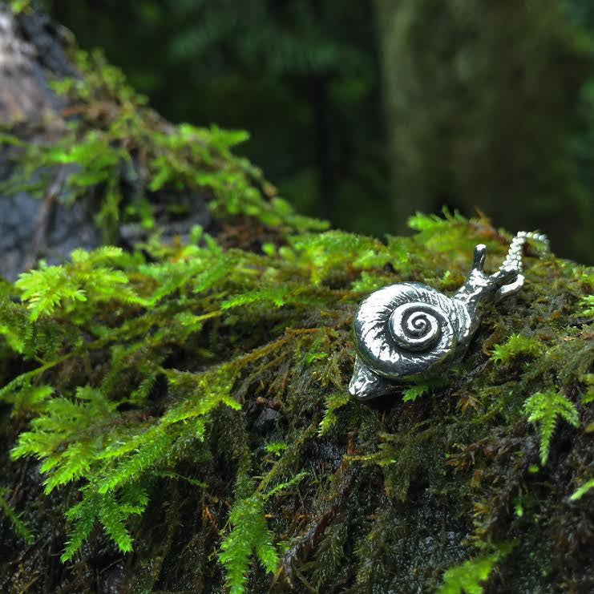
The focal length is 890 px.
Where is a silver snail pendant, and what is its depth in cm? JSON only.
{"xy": [426, 323], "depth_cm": 10.0}
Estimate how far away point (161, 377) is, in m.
0.12
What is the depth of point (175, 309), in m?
0.13
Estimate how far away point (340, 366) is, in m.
0.11
